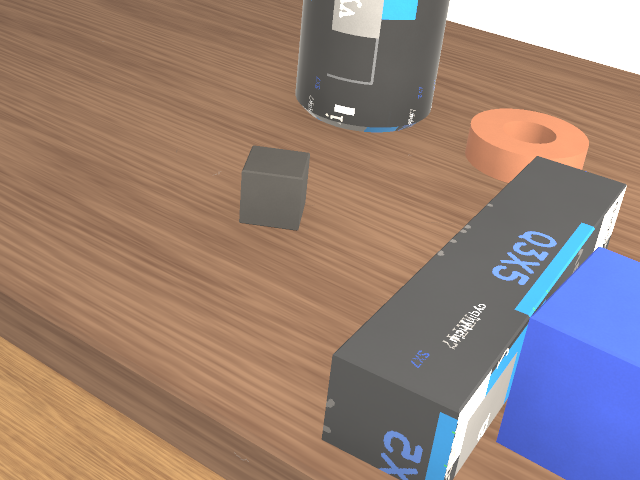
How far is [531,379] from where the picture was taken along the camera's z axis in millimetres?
294

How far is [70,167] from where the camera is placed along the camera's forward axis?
463 mm

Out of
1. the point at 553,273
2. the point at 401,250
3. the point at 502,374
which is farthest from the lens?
the point at 401,250

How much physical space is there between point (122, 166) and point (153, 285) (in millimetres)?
115

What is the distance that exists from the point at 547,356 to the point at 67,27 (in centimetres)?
49.3

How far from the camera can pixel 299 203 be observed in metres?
0.420

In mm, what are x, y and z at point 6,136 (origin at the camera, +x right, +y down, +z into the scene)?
(-176, -58, 487)

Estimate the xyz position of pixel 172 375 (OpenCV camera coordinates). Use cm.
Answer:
(-5.6, 5.2, 32.9)

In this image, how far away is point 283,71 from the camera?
0.615m

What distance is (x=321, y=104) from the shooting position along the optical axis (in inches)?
21.02

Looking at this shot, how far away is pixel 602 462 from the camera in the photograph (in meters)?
0.289

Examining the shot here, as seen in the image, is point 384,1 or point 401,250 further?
point 384,1

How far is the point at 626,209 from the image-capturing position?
0.482 m

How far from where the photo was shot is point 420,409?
10.84 inches

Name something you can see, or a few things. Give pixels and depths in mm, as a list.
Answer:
- block (274,187): 417 mm

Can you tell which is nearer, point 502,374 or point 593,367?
point 593,367

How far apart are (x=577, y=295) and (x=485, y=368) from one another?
0.139ft

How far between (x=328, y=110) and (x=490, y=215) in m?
0.184
